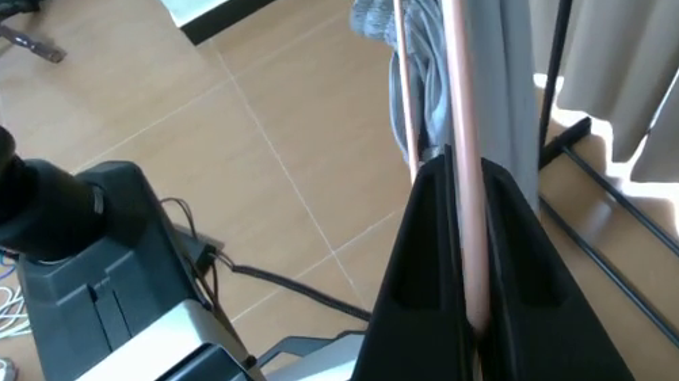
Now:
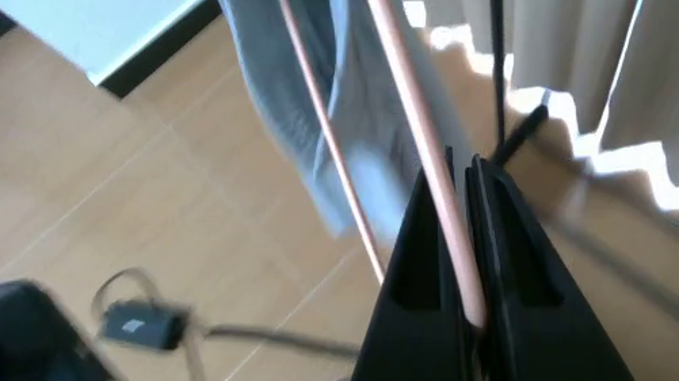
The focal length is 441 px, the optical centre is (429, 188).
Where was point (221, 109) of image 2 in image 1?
[285, 70]
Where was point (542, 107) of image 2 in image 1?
[587, 120]
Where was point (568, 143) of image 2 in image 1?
[603, 161]
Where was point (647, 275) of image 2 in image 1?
[653, 300]
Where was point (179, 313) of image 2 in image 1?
[213, 245]
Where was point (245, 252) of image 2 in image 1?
[282, 204]
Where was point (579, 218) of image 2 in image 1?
[600, 233]
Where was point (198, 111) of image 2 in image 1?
[263, 68]
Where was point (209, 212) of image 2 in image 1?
[256, 161]
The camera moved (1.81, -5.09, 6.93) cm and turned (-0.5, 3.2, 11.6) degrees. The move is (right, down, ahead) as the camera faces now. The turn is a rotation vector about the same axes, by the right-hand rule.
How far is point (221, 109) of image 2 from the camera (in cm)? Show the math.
In image 1: (285, 70)
Lens distortion: small
Without the rotation = (285, 70) rotated by (0.5, -3.2, -11.6) degrees = (235, 98)
Shift in x = 235 - 221 = 14 px
Pixels from centre = 235 - 429 = -194 px
Depth = (focal length * move right - pixels from centre * move ahead) / shift = (441 * 1.81 - (-194) * 6.93) / 14 = (798.21 - (-1344.42)) / 14 = 2142.63 / 14 = 153.0 cm
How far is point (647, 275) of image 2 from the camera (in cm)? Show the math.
In image 1: (653, 300)
Lens distortion: small
Without the rotation = (653, 300) rotated by (0.5, -3.2, -11.6) degrees = (639, 249)
Shift in y = 249 - 275 = -26 px
Pixels from centre = 249 - 188 = 61 px
Depth = (focal length * move down - pixels from centre * move ahead) / shift = (441 * (-5.09) - 61 * 6.93) / (-26) = (-2244.69 - 422.73) / (-26) = -2667.42 / (-26) = 102.6 cm
